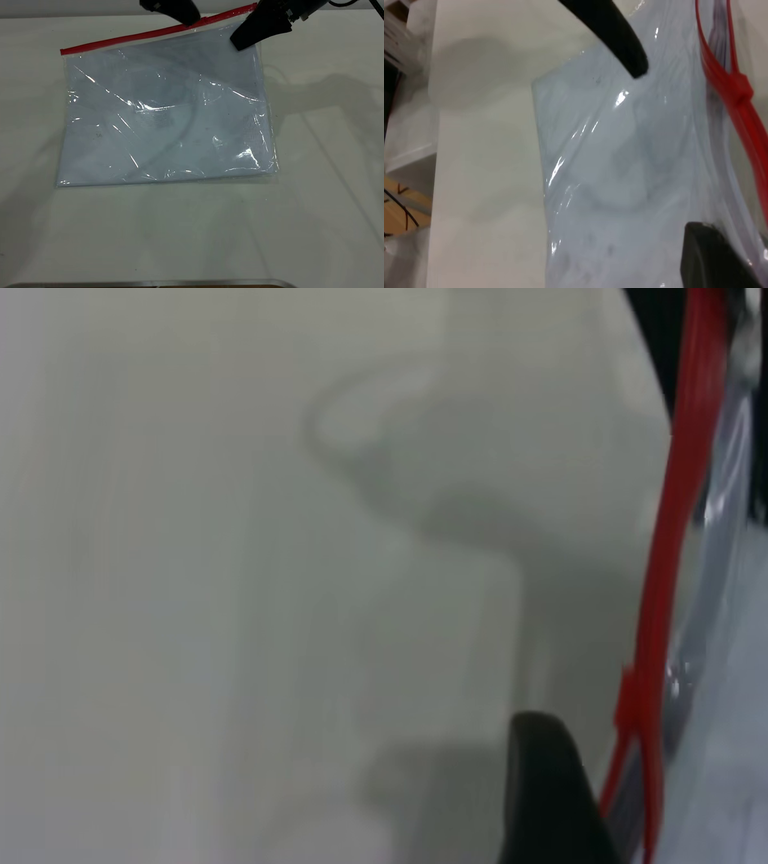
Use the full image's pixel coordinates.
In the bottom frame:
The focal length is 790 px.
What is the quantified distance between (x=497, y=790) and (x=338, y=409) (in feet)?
0.592

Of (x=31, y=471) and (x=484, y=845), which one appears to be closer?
(x=484, y=845)

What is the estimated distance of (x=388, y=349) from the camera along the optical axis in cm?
36.5

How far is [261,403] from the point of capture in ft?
1.199

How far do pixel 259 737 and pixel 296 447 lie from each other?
130 mm

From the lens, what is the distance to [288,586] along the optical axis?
1.112 feet

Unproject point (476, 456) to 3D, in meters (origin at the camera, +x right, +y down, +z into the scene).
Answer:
(0.040, -0.052, 0.345)

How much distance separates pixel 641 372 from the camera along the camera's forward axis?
1.137ft

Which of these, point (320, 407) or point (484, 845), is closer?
point (484, 845)

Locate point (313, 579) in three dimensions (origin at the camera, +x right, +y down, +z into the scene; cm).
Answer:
(-3.0, 0.2, 33.8)

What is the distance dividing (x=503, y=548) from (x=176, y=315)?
0.639ft

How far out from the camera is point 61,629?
34.6 cm

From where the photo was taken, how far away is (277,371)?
36.9 cm

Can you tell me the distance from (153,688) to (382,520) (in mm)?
120

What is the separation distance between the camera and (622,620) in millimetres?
317

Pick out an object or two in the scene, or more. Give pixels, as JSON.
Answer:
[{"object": "strip", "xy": [666, 553]}]

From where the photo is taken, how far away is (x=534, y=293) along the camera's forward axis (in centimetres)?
36.4
